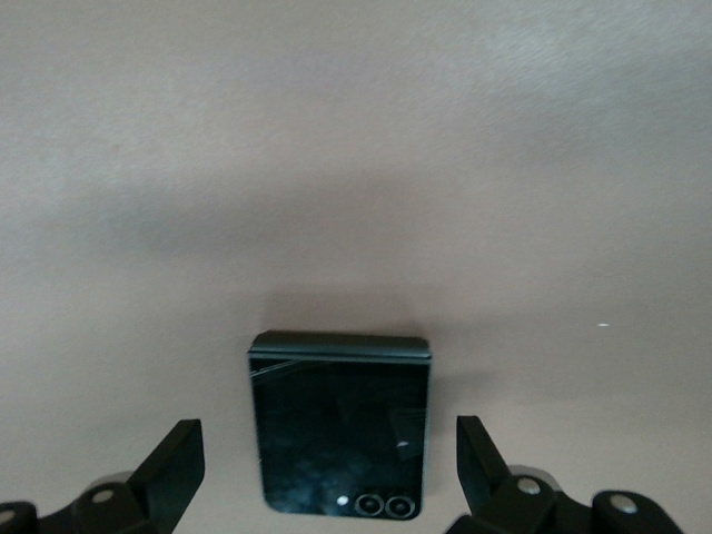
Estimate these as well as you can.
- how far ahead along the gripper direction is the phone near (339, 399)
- 7 millimetres
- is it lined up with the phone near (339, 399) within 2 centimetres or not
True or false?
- true
